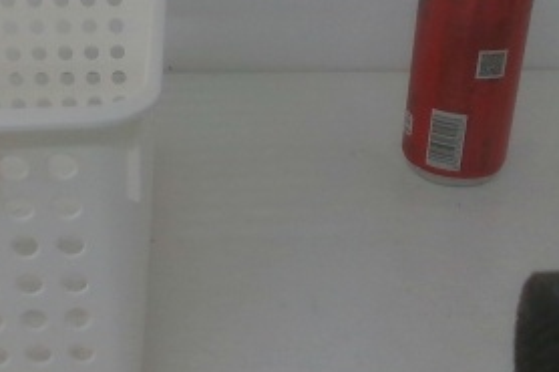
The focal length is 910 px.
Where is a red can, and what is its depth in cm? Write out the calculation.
Location: (471, 39)
Opposite edges: (416, 31), (526, 44)
Apparent size = √((526 - 416)² + (44 - 31)²) = 111 px
True size ≈ 5.4 cm
Depth = focal length · true size / apparent size = 910 · 5.4 / 111 = 44.3 cm
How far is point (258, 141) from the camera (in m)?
0.552
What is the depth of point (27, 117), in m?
0.262
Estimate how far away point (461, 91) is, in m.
0.460
